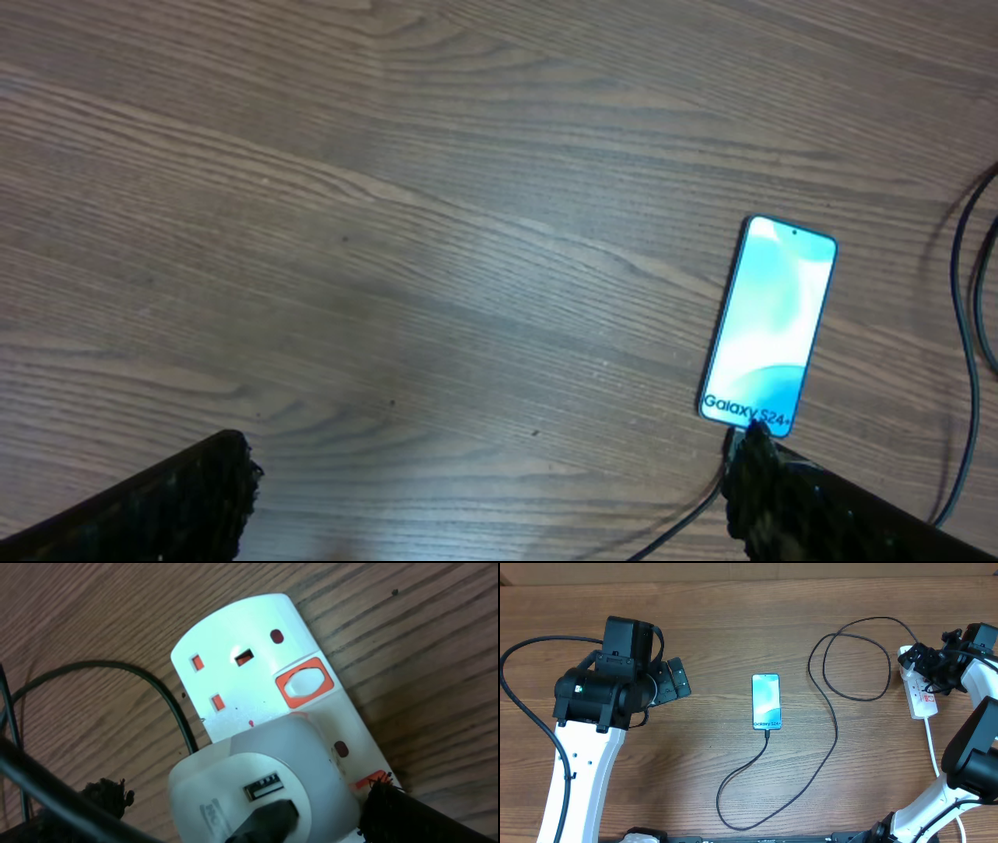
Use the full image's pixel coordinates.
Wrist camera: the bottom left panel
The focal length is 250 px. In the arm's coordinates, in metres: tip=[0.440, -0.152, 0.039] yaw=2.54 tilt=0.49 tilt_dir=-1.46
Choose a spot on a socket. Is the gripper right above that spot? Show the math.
Socket: at (234, 663)
Spot straight below the gripper: (246, 794)
Offset right in the picture ≈ -0.014 m
Offset up in the picture ≈ 0.051 m
Picture right, in the arm's axes = (cos(yaw), sin(yaw)) = (cos(2.54), sin(2.54)) = (-0.824, 0.566)
Picture up, in the arm's axes = (-sin(yaw), cos(yaw)) = (-0.566, -0.824)
Move = offset right × picture right + offset up × picture up = -0.014 × (-0.824, 0.566) + 0.051 × (-0.566, -0.824) = (-0.017, -0.050) m
Goal = tip + move = (0.440, -0.152) + (-0.017, -0.050) = (0.423, -0.202) m
Length of the move = √((-0.017)² + (-0.050)²) = 0.053 m
Lined up (within 0.02 m)? 0.053 ≥ 0.02, so no
